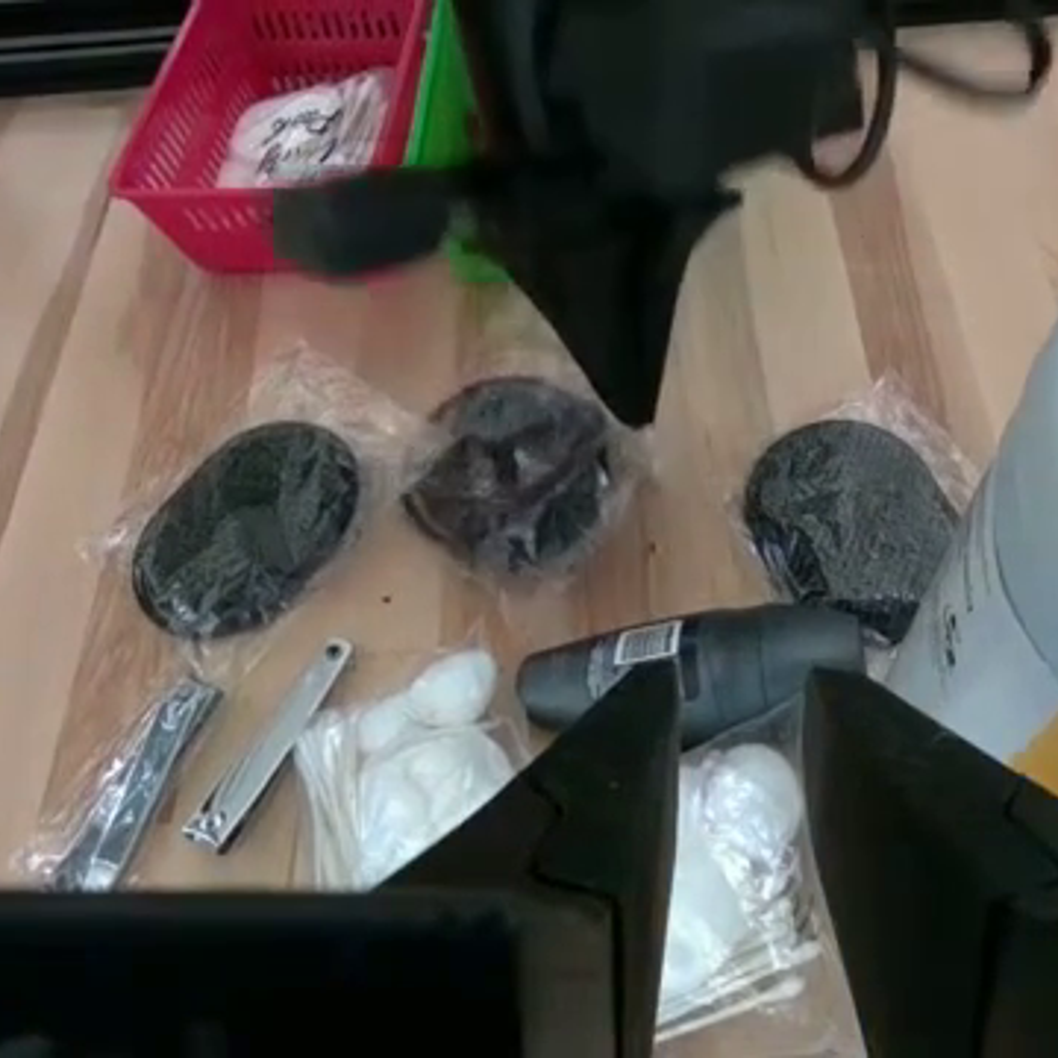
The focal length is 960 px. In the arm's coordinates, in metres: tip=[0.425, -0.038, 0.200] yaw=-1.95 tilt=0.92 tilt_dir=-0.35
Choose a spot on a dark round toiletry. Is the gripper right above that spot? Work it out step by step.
Dark round toiletry: pixel (254, 524)
Spot straight below the gripper: (712, 953)
Error right in the image ~ -0.171 m
Error up in the image ~ 0.153 m
Image right, in the arm's axes = (cos(yaw), sin(yaw)) = (cos(-1.95), sin(-1.95)) = (-0.370, -0.929)
Image up, in the arm's axes = (-sin(yaw), cos(yaw)) = (0.929, -0.370)
Move = error right * image right + error up * image up = -0.171 * (-0.370, -0.929) + 0.153 * (0.929, -0.370) = (0.205, 0.102) m
Target = tip + move = (0.425, -0.038) + (0.205, 0.102) = (0.630, 0.064) m
Distance to move = sqrt(0.205**2 + 0.102**2) = 0.229 m
Lined up (within 0.02 m)? 0.229 >= 0.02, so no
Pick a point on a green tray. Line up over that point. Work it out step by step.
Green tray: pixel (445, 101)
Spot straight below the gripper: (712, 953)
Error right in the image ~ -0.114 m
Error up in the image ~ 0.355 m
Image right, in the arm's axes = (cos(yaw), sin(yaw)) = (cos(-1.95), sin(-1.95)) = (-0.370, -0.929)
Image up, in the arm's axes = (-sin(yaw), cos(yaw)) = (0.929, -0.370)
Move = error right * image right + error up * image up = -0.114 * (-0.370, -0.929) + 0.355 * (0.929, -0.370) = (0.372, -0.025) m
Target = tip + move = (0.425, -0.038) + (0.372, -0.025) = (0.797, -0.063) m
Distance to move = sqrt(0.372**2 + (-0.025)**2) = 0.373 m
Lined up before the move (within 0.02 m)? 0.373 >= 0.02, so no
